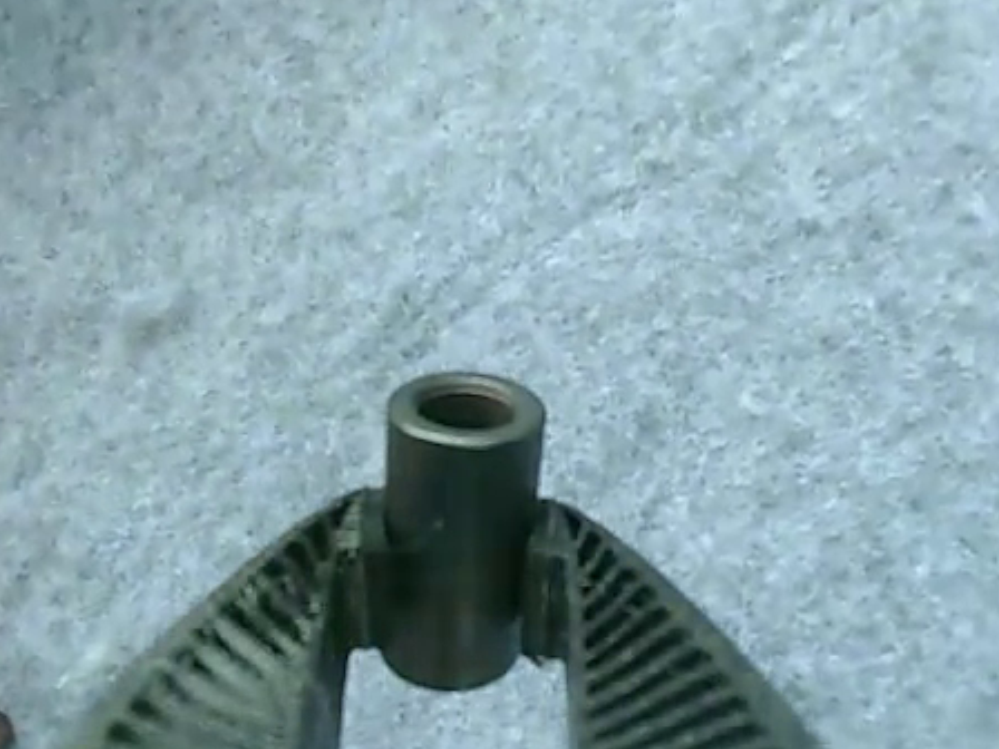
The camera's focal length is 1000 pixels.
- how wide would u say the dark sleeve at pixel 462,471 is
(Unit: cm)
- 1.6 centimetres
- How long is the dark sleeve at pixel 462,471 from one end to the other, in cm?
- 3.8 centimetres
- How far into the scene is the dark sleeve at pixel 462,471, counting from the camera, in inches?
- 4.3 inches
